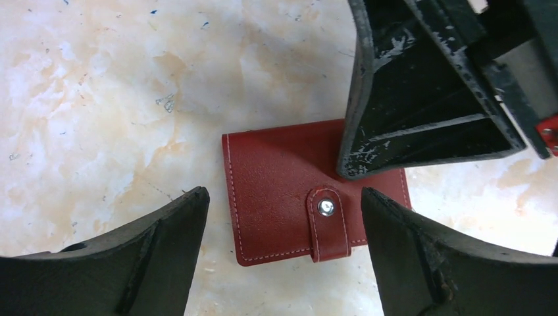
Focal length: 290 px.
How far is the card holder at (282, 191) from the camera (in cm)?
16.9
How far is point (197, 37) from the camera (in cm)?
18.3
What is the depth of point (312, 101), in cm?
18.4
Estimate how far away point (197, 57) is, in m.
0.18
